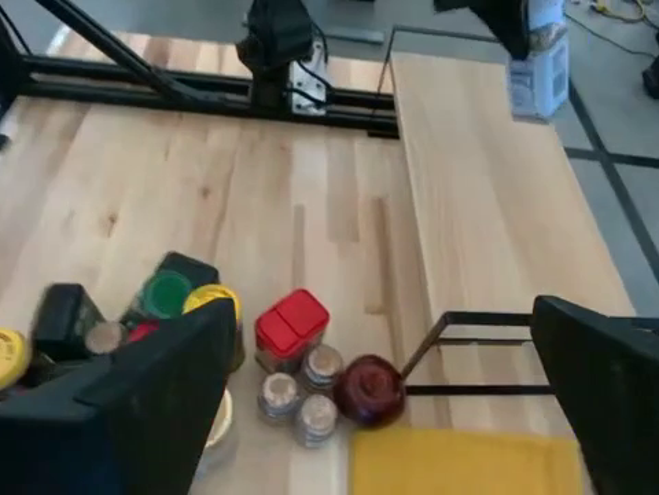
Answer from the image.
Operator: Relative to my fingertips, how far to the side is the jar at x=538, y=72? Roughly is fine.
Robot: Right by 16 centimeters
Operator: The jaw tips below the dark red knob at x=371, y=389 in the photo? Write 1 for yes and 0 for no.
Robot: 0
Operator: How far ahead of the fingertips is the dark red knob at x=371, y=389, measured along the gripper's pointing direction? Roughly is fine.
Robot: Approximately 24 centimeters
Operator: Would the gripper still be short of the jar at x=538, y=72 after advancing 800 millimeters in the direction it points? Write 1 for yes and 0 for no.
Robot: 0
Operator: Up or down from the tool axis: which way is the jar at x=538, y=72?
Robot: Up
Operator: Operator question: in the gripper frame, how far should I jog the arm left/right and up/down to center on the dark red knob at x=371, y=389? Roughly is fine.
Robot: Right by 1 centimeter, down by 21 centimeters
